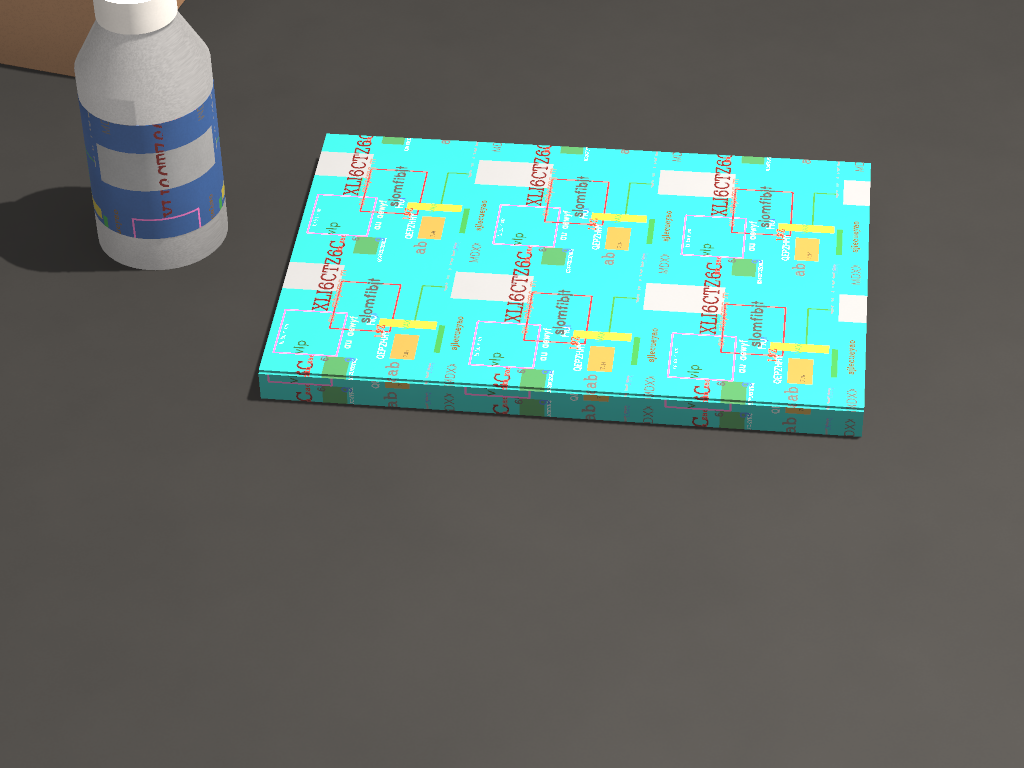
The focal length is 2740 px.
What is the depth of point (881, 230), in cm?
106.1
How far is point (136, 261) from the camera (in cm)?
104.8
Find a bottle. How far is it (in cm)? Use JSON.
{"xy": [151, 135], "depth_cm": 100.8}
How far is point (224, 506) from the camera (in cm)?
94.7
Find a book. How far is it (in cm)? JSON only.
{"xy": [578, 285], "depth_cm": 101.7}
